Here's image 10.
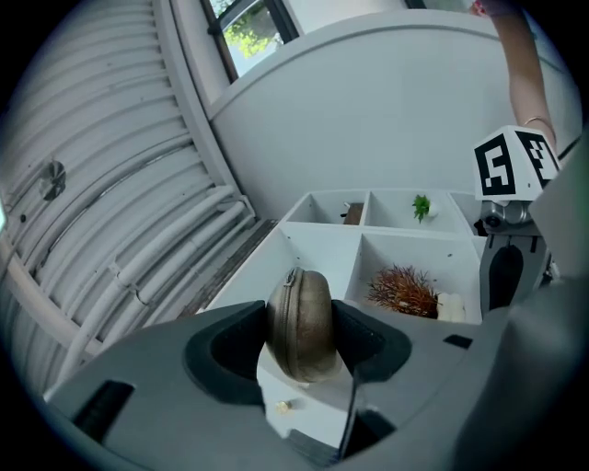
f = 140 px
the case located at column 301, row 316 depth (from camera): 7.0 centimeters.
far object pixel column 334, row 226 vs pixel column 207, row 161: Pixel column 207, row 161.
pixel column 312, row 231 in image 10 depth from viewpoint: 48.7 centimeters.
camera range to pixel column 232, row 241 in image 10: 118.9 centimeters.
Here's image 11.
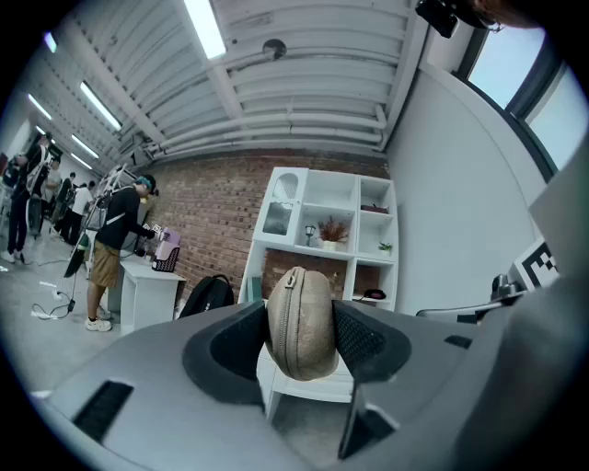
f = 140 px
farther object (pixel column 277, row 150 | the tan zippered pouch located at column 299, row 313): Pixel column 277, row 150.
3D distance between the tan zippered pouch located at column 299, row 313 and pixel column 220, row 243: 146.0 centimeters.
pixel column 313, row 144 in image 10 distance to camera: 71.6 centimeters.
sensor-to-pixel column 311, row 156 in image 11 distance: 154.8 centimeters.
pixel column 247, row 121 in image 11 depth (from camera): 126.4 centimeters.
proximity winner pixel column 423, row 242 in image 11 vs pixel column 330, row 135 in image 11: Pixel column 423, row 242 in image 11.
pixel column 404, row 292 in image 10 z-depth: 27.2 centimeters.
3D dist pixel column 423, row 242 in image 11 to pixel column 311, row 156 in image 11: 143.8 centimeters.
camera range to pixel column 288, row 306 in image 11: 7.5 centimeters.
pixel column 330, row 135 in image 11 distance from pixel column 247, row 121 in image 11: 93.0 centimeters.
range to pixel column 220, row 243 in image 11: 131.6 centimeters.
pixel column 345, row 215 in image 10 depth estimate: 55.6 centimeters.
